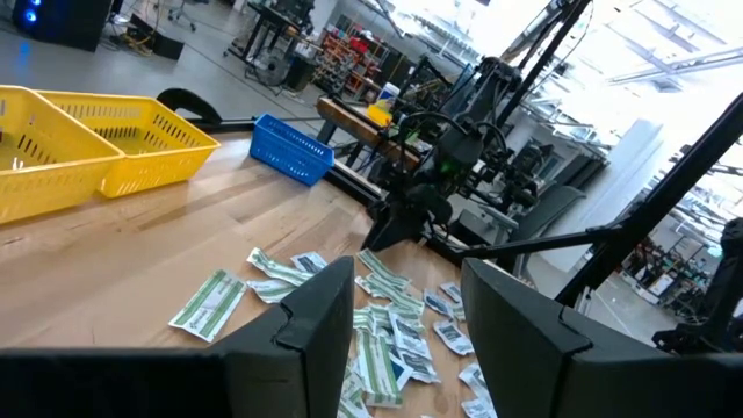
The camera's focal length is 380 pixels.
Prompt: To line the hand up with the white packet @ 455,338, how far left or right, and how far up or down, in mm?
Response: right: 97 mm, then down: 270 mm

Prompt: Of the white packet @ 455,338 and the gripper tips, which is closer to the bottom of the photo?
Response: the white packet @ 455,338

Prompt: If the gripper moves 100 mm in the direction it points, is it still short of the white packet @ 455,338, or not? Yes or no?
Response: yes

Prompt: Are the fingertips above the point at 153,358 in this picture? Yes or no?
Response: yes

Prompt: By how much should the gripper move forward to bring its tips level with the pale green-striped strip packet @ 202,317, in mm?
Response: 158 mm

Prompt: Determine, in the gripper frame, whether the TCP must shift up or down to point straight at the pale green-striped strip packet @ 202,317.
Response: down

